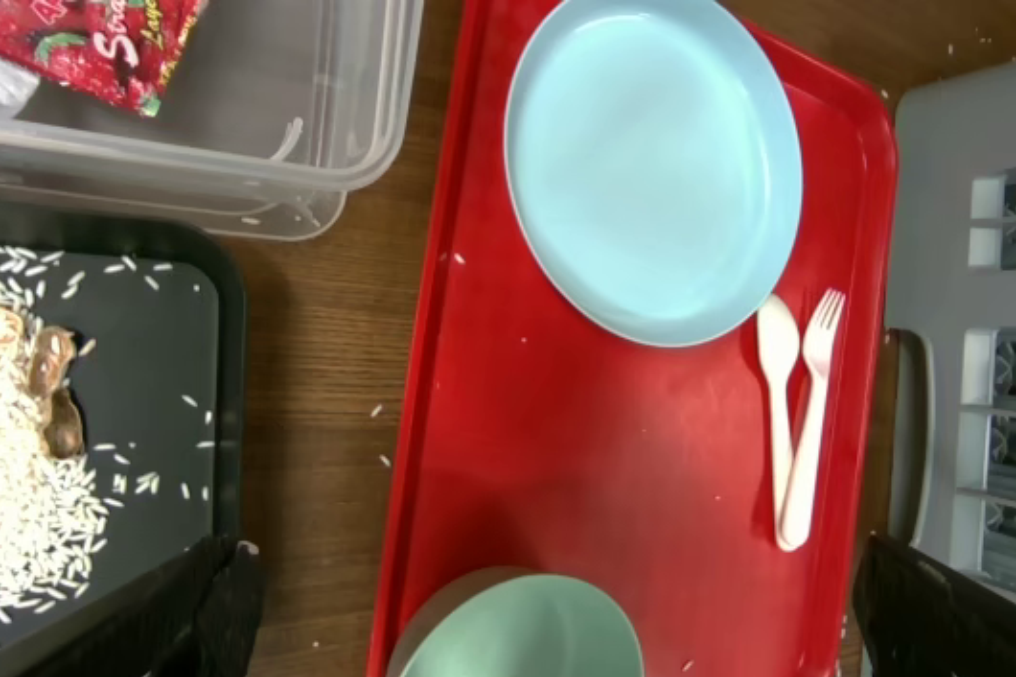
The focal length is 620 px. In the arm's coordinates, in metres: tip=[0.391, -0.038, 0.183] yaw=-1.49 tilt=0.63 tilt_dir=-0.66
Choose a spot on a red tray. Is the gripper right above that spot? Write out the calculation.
Red tray: pixel (585, 472)
Where the gripper would land: (358, 420)
Offset right in the image ≈ 0.113 m
Offset up in the image ≈ -0.032 m
Image right, in the arm's axes = (cos(yaw), sin(yaw)) = (cos(-1.49), sin(-1.49)) = (0.081, -0.997)
Image up, in the arm's axes = (-sin(yaw), cos(yaw)) = (0.997, 0.081)
Move = offset right × image right + offset up × image up = 0.113 × (0.081, -0.997) + (-0.032) × (0.997, 0.081) = (-0.023, -0.115) m
New position = tip + move = (0.391, -0.038) + (-0.023, -0.115) = (0.368, -0.153) m
Length of the move = √((-0.023)² + (-0.115)²) = 0.117 m
Lined up (within 0.02 m)? 0.117 ≥ 0.02, so no
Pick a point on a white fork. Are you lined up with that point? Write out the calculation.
White fork: pixel (823, 325)
Where the gripper would land: (358, 420)
Offset right in the image ≈ 0.278 m
Offset up in the image ≈ 0.047 m
Image right, in the arm's axes = (cos(yaw), sin(yaw)) = (cos(-1.49), sin(-1.49)) = (0.081, -0.997)
Image up, in the arm's axes = (-sin(yaw), cos(yaw)) = (0.997, 0.081)
Move = offset right × image right + offset up × image up = 0.278 × (0.081, -0.997) + 0.047 × (0.997, 0.081) = (0.069, -0.273) m
New position = tip + move = (0.391, -0.038) + (0.069, -0.273) = (0.460, -0.311) m
Length of the move = √(0.069² + (-0.273)²) = 0.282 m
Lined up (within 0.02 m)? 0.282 ≥ 0.02, so no
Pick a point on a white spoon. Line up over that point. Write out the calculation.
White spoon: pixel (777, 325)
Where the gripper would land: (358, 420)
Offset right in the image ≈ 0.237 m
Offset up in the image ≈ 0.046 m
Image right, in the arm's axes = (cos(yaw), sin(yaw)) = (cos(-1.49), sin(-1.49)) = (0.081, -0.997)
Image up, in the arm's axes = (-sin(yaw), cos(yaw)) = (0.997, 0.081)
Move = offset right × image right + offset up × image up = 0.237 × (0.081, -0.997) + 0.046 × (0.997, 0.081) = (0.065, -0.233) m
New position = tip + move = (0.391, -0.038) + (0.065, -0.233) = (0.456, -0.271) m
Length of the move = √(0.065² + (-0.233)²) = 0.242 m
Lined up before the move (within 0.02 m)? 0.242 ≥ 0.02, so no
